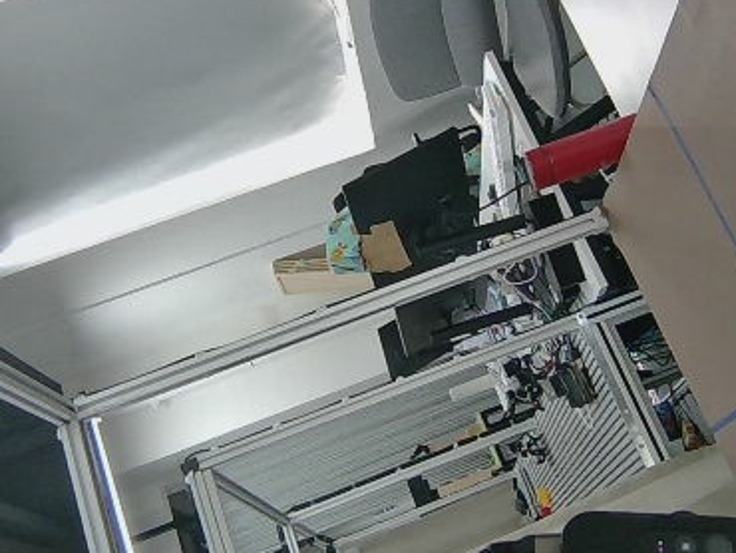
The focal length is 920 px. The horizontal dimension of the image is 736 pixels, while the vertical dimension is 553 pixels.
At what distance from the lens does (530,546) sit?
1.261 ft

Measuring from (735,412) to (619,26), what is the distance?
0.621 meters

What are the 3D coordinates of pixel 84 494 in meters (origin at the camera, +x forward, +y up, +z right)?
(1.429, -0.328, -0.424)

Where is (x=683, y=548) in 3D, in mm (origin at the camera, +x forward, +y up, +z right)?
(338, -102, 118)

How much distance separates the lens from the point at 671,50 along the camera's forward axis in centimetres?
105.3

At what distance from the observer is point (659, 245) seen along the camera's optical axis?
1312 mm

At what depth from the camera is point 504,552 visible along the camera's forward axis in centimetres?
41.2

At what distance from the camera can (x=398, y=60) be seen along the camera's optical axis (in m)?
3.275

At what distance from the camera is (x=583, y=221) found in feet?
4.946

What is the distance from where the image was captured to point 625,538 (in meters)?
0.349

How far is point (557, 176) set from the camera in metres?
1.407

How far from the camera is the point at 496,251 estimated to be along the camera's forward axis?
1493mm

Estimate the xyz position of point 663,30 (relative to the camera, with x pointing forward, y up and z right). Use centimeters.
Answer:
(127.8, 35.1, 42.0)
